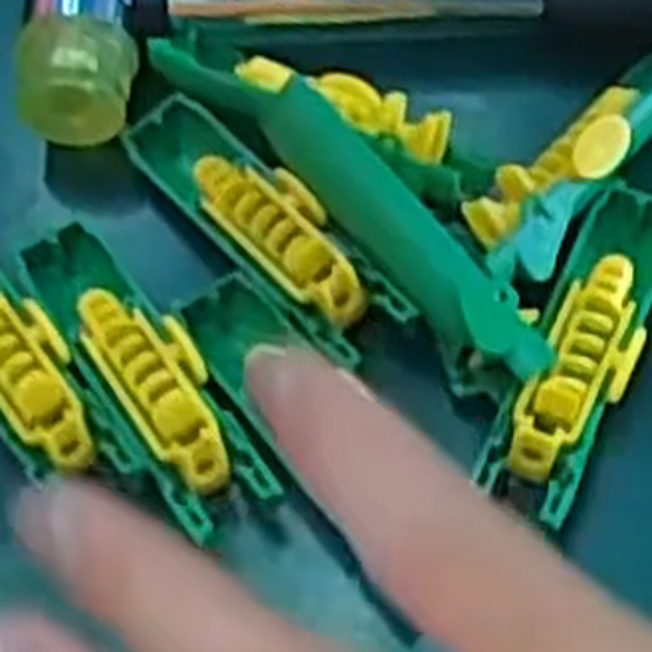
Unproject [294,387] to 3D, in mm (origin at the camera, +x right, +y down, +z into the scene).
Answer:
(-5, 9, 222)

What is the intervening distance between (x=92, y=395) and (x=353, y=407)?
0.309 feet

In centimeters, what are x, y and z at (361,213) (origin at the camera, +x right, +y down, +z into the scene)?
(0.7, -2.2, 30.3)

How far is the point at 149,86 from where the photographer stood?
340 mm

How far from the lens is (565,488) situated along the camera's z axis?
0.278 metres

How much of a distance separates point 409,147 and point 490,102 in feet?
0.133

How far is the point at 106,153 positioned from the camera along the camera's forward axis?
0.342 m

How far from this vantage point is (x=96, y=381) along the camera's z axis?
0.972ft

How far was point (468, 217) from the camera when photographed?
30.4 cm

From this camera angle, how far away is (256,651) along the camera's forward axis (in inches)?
7.80

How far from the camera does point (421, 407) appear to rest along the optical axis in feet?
0.998

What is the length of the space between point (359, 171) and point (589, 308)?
5.2cm

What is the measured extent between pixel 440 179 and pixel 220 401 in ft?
0.204

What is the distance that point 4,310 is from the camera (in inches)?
12.07

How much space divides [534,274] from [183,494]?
79mm

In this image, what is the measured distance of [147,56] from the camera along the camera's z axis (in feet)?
1.107

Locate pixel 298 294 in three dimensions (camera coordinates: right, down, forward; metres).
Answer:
(-0.005, -0.006, 0.301)
